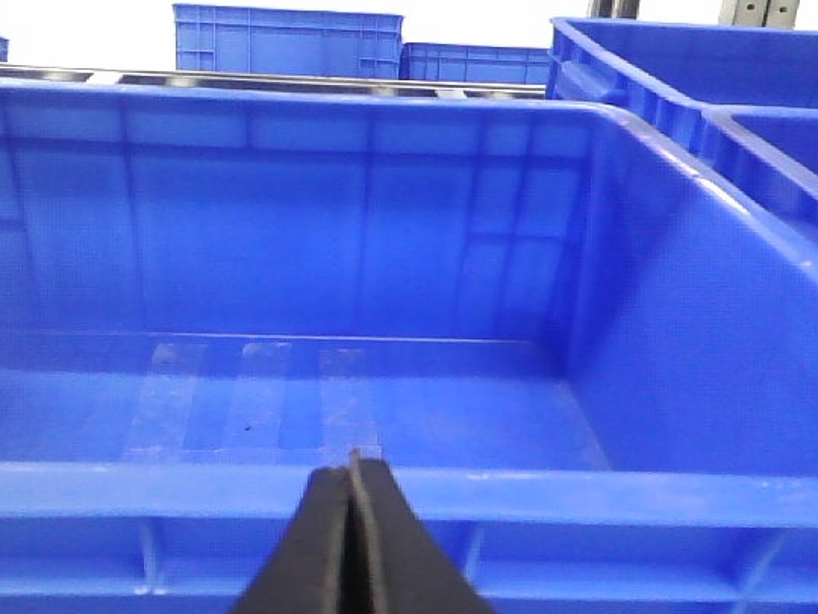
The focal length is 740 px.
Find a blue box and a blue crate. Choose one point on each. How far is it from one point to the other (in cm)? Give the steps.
Blue box: at (144, 303), depth ≈ 47.8 cm
Blue crate: at (217, 38), depth ≈ 141.5 cm
Gap in the image plane ≈ 52.6 cm
Depth gap = 141.5 − 47.8 = 93.7 cm
Straight-line distance = √(gap in the image plane² + depth gap²) = √(52.6² + 93.7²) = 107.5 cm
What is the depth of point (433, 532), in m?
0.16
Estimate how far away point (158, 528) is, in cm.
15.7
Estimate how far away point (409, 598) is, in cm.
7.7
